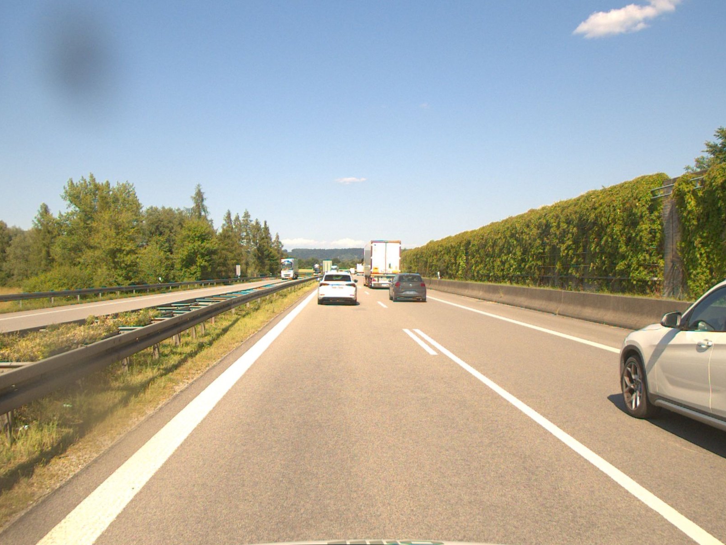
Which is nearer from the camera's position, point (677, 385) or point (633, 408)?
point (677, 385)

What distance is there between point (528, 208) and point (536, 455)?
115ft

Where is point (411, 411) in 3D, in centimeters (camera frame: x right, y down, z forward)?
(52, 143, 789)

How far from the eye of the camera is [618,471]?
5.62 metres

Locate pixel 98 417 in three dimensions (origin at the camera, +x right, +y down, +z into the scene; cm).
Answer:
(-262, 136, 721)

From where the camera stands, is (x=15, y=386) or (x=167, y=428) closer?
(x=15, y=386)

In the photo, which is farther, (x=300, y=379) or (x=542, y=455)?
(x=300, y=379)

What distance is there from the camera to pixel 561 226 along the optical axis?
33041 millimetres

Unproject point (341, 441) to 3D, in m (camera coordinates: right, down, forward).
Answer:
(-0.19, 1.43, 6.54)

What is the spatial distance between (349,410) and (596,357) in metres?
6.92

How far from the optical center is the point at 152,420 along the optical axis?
7364 mm

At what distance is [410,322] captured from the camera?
21345 millimetres

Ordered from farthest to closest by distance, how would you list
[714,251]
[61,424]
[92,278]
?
1. [92,278]
2. [714,251]
3. [61,424]

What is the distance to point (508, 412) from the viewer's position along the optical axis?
7917 mm

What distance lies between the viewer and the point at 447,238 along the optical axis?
225 ft

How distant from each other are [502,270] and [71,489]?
42.5m

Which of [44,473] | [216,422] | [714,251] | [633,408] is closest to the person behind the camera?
[44,473]

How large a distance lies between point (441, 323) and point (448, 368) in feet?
32.8

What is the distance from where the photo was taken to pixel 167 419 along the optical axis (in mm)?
7274

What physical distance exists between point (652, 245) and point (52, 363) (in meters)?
21.4

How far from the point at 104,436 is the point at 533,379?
6.08m

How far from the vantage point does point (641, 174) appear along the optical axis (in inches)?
999

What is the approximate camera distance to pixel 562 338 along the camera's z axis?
16935mm
